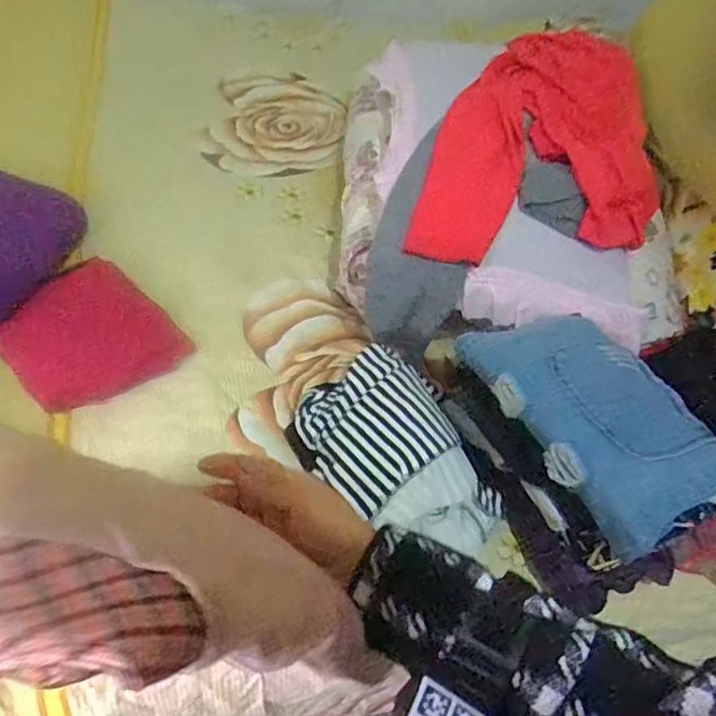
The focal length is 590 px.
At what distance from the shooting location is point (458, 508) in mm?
658

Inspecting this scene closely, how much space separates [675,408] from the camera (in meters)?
0.617

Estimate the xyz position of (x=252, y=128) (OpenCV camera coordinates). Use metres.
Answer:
(-0.191, -0.416, 1.070)

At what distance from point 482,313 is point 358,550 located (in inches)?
16.96

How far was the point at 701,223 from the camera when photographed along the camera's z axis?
2.783 ft

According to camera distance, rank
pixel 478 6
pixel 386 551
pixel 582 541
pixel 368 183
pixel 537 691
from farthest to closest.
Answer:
pixel 478 6
pixel 368 183
pixel 582 541
pixel 386 551
pixel 537 691

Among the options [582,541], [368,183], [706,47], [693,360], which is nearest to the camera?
[582,541]

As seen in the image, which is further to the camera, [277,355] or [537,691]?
[277,355]

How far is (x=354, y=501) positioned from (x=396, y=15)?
3.891 ft

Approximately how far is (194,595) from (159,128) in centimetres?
105.6

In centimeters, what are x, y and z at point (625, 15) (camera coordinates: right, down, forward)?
(59.2, -75.7, 130.9)

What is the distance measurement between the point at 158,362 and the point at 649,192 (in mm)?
633

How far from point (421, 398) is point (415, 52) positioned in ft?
1.958

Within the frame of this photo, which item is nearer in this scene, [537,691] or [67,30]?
[537,691]

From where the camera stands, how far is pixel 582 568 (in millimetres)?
616

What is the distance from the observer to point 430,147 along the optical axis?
758 mm

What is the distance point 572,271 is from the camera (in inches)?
28.71

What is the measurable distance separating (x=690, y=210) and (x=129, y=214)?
2.787 feet

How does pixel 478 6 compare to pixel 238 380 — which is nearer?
pixel 238 380

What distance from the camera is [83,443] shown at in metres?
0.668

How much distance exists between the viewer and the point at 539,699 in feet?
1.013

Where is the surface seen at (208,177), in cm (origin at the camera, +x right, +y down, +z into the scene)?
(-25.0, -30.2, 98.9)

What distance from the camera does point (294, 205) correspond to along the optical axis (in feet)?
3.274
